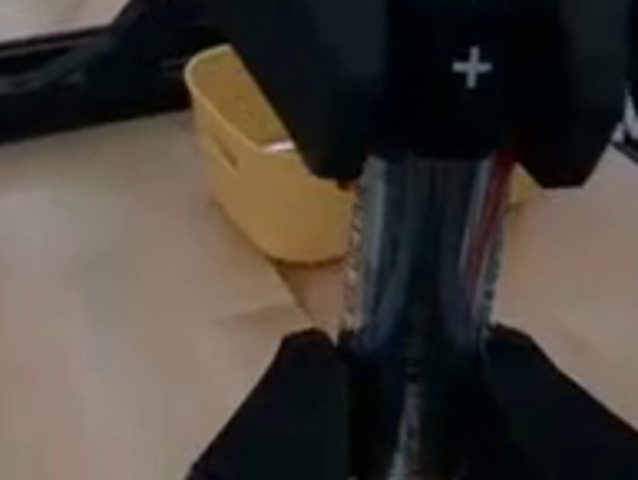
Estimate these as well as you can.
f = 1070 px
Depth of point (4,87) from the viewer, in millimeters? 518 millimeters
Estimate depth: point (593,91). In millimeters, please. 88 millimeters
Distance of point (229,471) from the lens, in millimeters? 75 millimeters
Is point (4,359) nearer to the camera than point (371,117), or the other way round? point (371,117)
